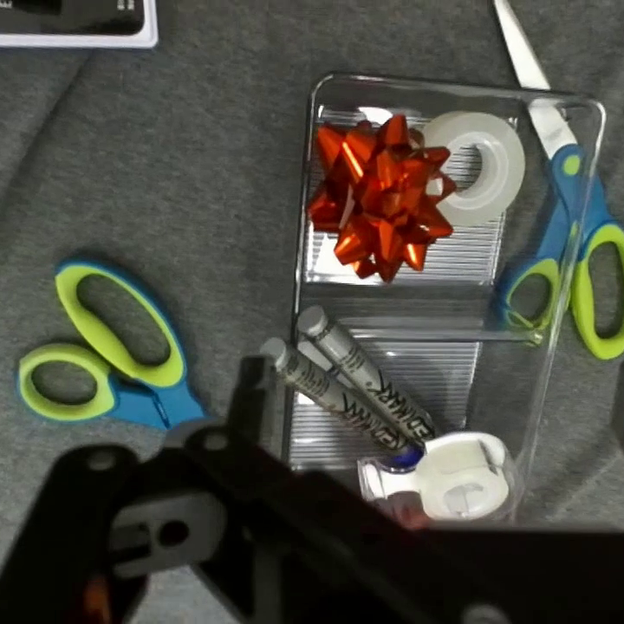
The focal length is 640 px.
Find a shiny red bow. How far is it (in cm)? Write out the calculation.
Pixel: (385, 200)
Edges: (371, 128), (393, 279)
Size in pixels = sqrt((393 - 371)^2 + (279 - 128)^2) = 153 px
True size: about 6.2 cm
Distance = focal length * true size / size in pixels = 640 * 6.2 / 153 = 25.9 cm
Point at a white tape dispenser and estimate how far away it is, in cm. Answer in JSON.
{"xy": [466, 477], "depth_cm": 32.1}
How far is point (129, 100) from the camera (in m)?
0.28
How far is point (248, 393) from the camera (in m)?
0.14
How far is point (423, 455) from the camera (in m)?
0.33
